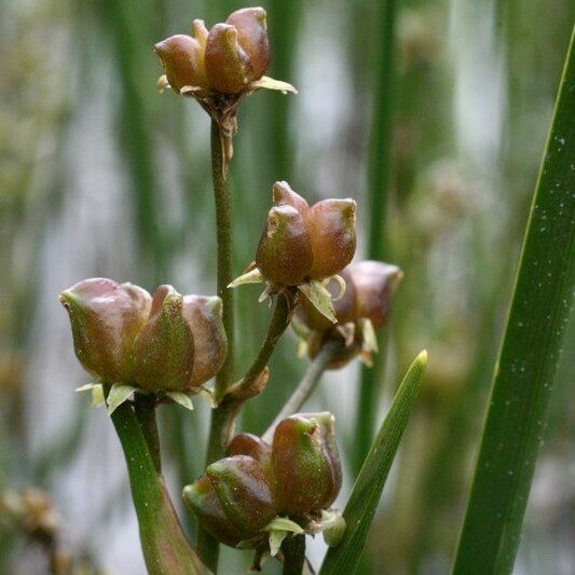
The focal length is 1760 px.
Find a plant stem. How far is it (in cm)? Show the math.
Location: (227, 300)
Endpoints: (214, 569), (217, 122)
Span in the image = sqrt((217 - 214)^2 + (569 - 122)^2) = 447 px
Real span ≈ 3.0 cm
Depth = focal length * real span / span in the image = 1760 * 3.0 / 447 = 11.8 cm
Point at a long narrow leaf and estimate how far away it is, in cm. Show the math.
Location: (374, 475)
Endpoints: (336, 572), (424, 352)
Span in the image = sqrt((424 - 336)^2 + (572 - 352)^2) = 237 px
Real span ≈ 1.6 cm
Depth = focal length * real span / span in the image = 1760 * 1.6 / 237 = 11.9 cm
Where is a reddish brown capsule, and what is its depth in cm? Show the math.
Location: (147, 334)
Endpoints: (60, 300), (224, 354)
Span in the image = sqrt((224 - 60)^2 + (354 - 300)^2) = 173 px
Real span ≈ 1.2 cm
Depth = focal length * real span / span in the image = 1760 * 1.2 / 173 = 12.2 cm
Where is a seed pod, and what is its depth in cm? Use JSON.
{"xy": [164, 345], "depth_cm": 11.7}
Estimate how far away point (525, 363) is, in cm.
12.2
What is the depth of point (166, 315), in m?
0.118
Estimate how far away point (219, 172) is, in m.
0.119
